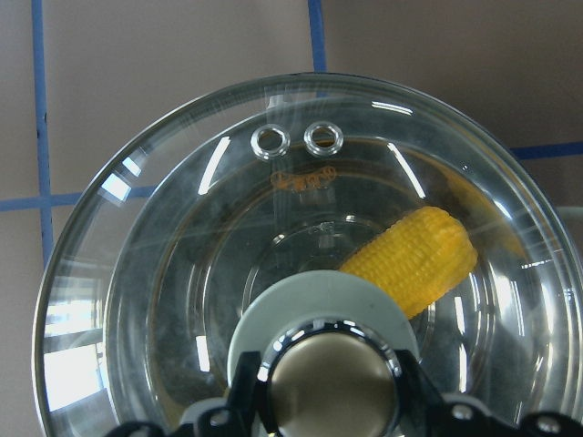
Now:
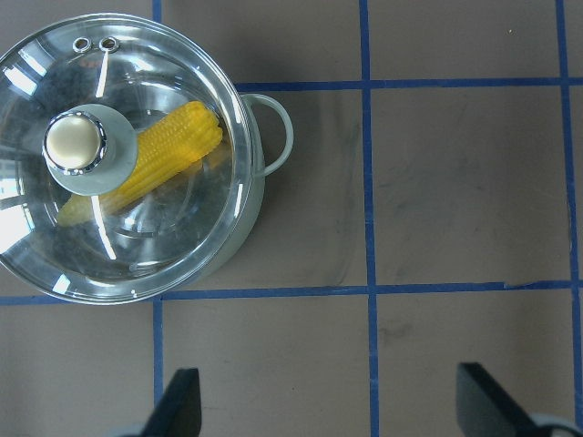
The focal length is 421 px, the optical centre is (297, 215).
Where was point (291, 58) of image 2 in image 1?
[519, 114]
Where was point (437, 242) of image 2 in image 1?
out of view
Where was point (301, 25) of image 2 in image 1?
[530, 64]
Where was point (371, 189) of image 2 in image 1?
out of view
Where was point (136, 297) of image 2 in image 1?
out of view
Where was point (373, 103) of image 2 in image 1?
out of view
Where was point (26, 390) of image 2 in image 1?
out of view
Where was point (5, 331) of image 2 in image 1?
out of view
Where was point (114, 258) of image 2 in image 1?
out of view
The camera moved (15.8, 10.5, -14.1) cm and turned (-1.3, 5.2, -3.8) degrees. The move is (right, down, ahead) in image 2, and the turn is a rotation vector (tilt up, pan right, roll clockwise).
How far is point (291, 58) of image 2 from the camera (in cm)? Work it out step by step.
Same point in image 1: (519, 114)
Lens distortion: small
Without the rotation = (519, 114) rotated by (1.3, -5.2, 3.8) degrees = (479, 122)
Parallax in x = 479 - 291 = 188 px
Pixels from centre = 479 - 297 = 182 px
Depth = (focal length * move right - pixels from centre * move ahead) / parallax = (421 * 15.8 - 182 * (-14.1)) / 188 = (6651.8 - (-2566.2)) / 188 = 9218 / 188 = 49.0 cm
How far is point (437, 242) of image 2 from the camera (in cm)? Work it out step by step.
Same point in image 1: out of view, so can't triangulate
Depth by eye ≈ 48.3 cm
